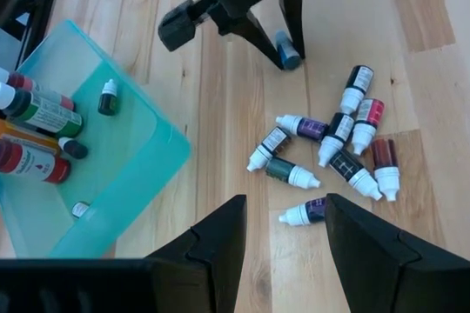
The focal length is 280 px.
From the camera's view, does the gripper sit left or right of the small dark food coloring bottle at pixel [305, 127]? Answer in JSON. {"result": "left"}
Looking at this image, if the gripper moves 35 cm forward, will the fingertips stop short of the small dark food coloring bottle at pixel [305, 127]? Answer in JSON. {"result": false}
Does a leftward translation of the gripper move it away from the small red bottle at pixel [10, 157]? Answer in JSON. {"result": false}
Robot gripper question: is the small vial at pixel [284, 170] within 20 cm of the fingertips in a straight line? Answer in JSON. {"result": true}
